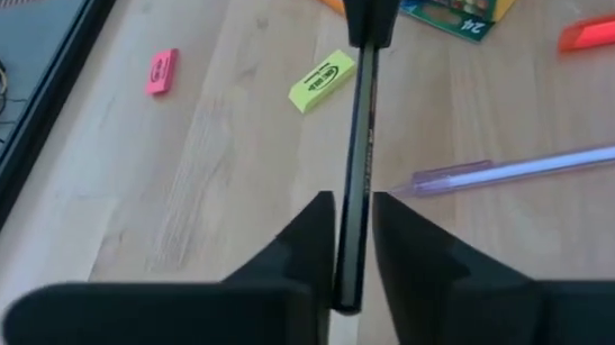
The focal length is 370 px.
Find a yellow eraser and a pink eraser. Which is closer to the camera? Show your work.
Yellow eraser: pixel (326, 76), depth ≈ 24.8 cm
Pink eraser: pixel (164, 60), depth ≈ 31.5 cm
Compare the depths: 24.8 < 31.5
Answer: yellow eraser
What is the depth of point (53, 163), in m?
0.311
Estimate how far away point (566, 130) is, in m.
0.188
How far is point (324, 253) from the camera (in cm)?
7.3
